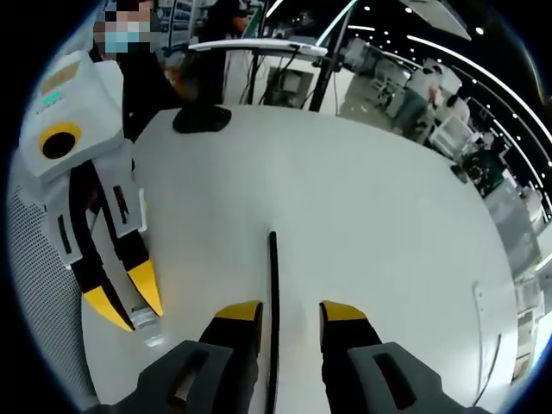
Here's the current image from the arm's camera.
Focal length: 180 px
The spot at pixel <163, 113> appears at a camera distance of 27 centimeters.
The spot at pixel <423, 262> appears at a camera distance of 19 centimeters.
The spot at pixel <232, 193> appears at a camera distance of 19 centimeters.
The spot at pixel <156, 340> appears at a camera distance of 9 centimeters.
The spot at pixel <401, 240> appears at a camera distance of 21 centimeters.
